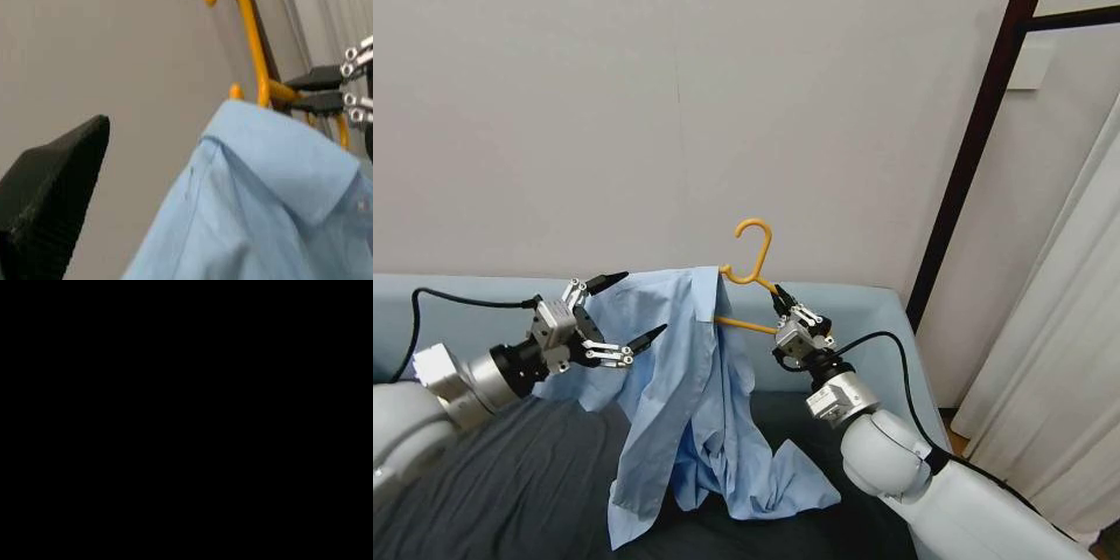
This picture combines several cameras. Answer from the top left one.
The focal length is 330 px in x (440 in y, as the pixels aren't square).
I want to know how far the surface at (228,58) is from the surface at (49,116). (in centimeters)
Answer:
52.9 centimeters
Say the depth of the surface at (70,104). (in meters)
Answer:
0.669 meters
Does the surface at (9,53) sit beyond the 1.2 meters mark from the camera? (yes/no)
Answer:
no
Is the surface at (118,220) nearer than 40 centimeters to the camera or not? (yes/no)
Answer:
no
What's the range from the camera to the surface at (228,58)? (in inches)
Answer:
38.2 inches
